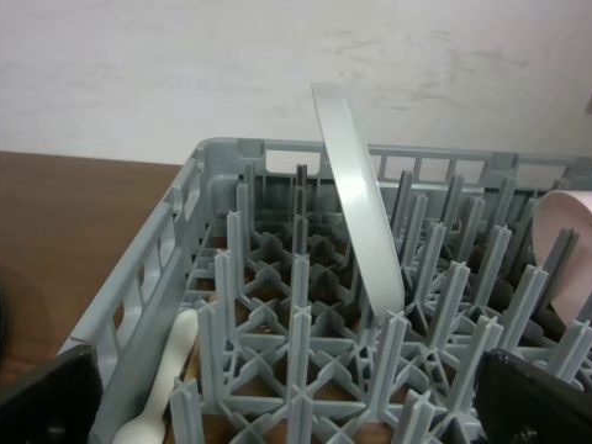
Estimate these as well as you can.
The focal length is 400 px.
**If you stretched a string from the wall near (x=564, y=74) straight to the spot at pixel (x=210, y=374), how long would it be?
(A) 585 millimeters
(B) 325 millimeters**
A

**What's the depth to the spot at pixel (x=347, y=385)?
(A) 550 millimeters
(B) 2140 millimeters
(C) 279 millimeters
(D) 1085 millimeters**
C

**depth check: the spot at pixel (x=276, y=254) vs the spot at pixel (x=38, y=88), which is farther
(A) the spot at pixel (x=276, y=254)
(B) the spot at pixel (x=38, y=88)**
B

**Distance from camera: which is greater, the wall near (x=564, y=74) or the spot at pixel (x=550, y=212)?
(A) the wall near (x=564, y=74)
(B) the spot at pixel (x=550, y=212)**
A

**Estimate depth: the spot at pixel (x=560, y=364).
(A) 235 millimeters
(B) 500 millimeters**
A

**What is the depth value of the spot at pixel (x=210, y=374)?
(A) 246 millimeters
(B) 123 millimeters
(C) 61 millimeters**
A

